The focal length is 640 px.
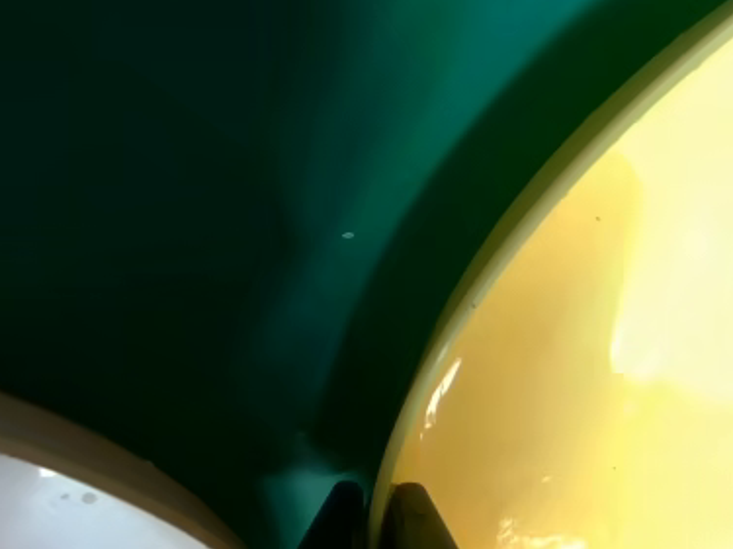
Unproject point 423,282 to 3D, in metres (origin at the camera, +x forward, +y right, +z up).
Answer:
(0.086, 0.008, -0.001)

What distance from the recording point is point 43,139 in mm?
69

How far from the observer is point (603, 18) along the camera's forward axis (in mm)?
74

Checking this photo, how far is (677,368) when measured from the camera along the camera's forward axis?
0.325ft

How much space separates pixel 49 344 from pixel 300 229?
35mm

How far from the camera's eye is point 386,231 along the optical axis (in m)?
0.082

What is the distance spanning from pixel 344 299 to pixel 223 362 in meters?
0.018

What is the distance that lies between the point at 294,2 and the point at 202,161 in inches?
0.79

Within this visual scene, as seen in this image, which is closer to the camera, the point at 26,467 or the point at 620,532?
the point at 26,467

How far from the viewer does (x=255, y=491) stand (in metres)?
0.097

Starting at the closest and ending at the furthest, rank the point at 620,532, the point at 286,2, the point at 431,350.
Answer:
the point at 286,2 < the point at 431,350 < the point at 620,532

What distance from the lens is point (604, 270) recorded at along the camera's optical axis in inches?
3.48

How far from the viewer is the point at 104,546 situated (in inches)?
3.51

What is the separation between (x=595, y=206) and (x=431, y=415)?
0.038 m

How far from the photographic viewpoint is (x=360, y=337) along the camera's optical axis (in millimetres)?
87

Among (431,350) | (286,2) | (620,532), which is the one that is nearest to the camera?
(286,2)

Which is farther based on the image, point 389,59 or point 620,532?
point 620,532

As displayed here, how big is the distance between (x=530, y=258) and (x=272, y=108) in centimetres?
3.9

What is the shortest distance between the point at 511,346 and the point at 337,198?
0.111 feet

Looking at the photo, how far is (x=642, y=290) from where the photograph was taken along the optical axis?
9.1 cm

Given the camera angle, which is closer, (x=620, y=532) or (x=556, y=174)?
(x=556, y=174)

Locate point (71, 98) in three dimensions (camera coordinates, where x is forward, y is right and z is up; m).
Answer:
(0.068, -0.031, 0.019)

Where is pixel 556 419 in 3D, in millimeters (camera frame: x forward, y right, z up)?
(98, 30, -23)
